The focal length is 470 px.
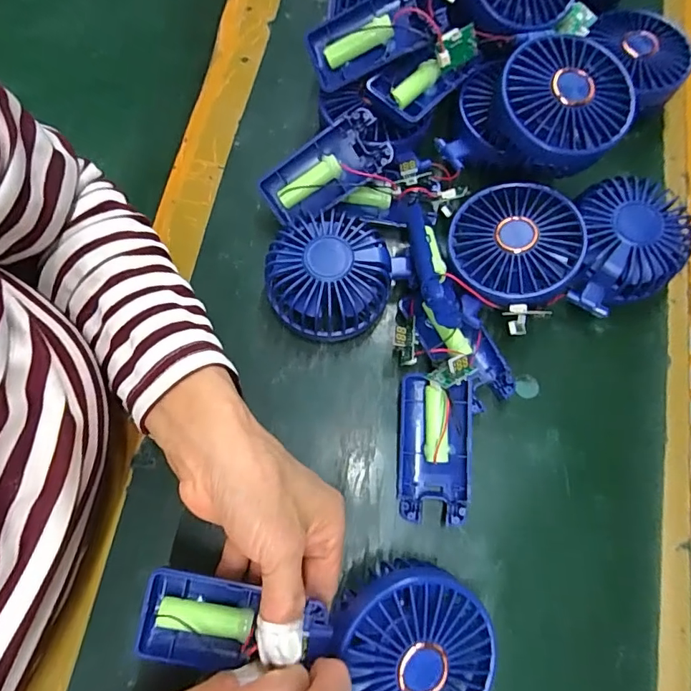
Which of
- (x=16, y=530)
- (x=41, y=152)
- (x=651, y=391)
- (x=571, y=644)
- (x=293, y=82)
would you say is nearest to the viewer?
(x=16, y=530)

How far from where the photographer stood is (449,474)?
302 mm

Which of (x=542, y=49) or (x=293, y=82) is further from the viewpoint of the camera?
(x=293, y=82)

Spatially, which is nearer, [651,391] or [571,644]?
[571,644]

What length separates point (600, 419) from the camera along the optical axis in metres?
0.321

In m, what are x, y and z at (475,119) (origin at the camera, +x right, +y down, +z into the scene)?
(0.097, -0.168, 0.355)

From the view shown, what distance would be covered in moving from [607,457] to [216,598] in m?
0.258

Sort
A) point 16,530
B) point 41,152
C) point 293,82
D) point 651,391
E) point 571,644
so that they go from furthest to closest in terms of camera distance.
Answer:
point 293,82 > point 651,391 > point 571,644 > point 41,152 > point 16,530

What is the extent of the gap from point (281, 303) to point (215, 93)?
0.212m

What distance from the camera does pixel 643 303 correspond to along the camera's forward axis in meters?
0.349

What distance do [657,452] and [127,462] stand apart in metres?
0.350

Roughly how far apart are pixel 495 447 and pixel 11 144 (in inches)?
12.62

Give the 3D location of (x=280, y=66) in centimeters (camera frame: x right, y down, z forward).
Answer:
(-5.5, -23.7, 40.8)

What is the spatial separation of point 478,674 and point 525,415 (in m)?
0.156

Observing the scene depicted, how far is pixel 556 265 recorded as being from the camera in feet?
1.013

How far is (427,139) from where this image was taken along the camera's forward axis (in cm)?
36.3

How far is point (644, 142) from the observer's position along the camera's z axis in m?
0.413

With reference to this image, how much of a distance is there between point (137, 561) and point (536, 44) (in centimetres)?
41.5

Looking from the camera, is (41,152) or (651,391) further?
(651,391)

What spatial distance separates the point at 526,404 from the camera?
0.324 meters

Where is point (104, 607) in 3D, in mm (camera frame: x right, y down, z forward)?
(-144, 157, 279)

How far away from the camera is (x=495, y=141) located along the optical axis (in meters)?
0.334

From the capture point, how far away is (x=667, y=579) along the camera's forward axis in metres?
0.292
